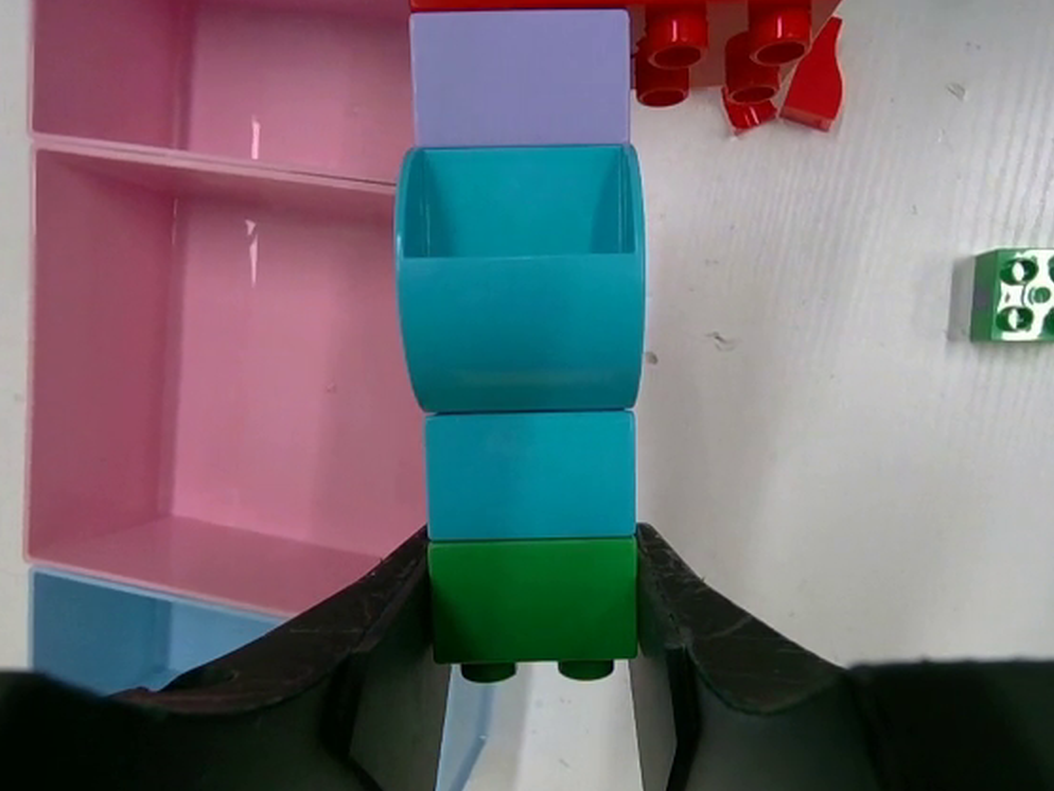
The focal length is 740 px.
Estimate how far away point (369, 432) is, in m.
0.314
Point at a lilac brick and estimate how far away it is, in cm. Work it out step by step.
Position in the image: (506, 78)
Edge pixels: (416, 80), (629, 76)
Span in pixels = sqrt((629 - 416)^2 + (80 - 76)^2) = 213 px
Physical span: about 3.1 cm
Depth = focal length * physical span / span in pixels = 740 * 3.1 / 213 = 10.8 cm
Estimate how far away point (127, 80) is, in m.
0.278
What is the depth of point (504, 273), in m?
0.094
